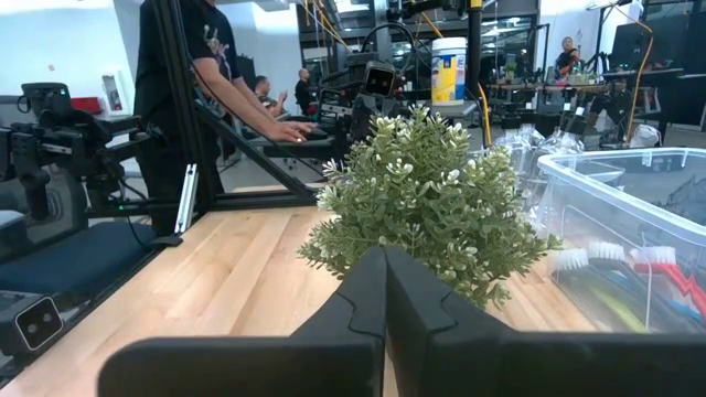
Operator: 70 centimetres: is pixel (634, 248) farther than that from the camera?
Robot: No
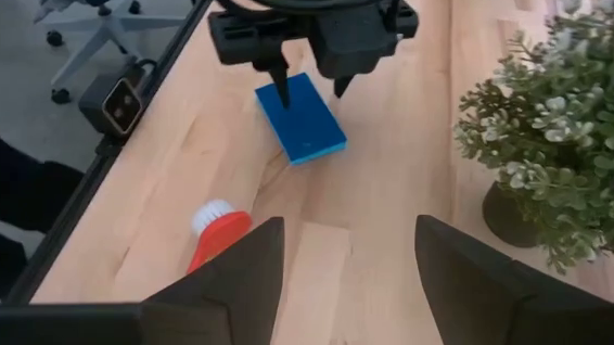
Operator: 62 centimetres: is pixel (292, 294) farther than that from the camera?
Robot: No
